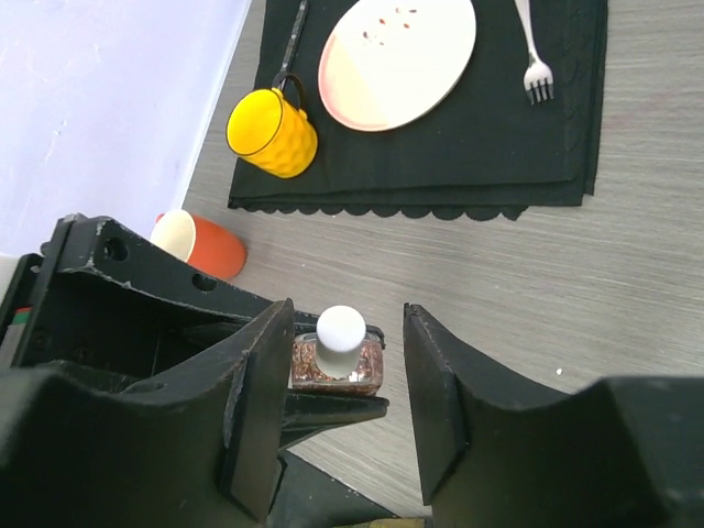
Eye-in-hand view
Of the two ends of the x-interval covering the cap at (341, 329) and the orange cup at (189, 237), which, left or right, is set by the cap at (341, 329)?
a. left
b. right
b. right
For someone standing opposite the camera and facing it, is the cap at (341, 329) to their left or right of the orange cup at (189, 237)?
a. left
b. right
a. left
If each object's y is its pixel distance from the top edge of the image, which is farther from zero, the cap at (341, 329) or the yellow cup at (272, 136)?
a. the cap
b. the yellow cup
a. the cap
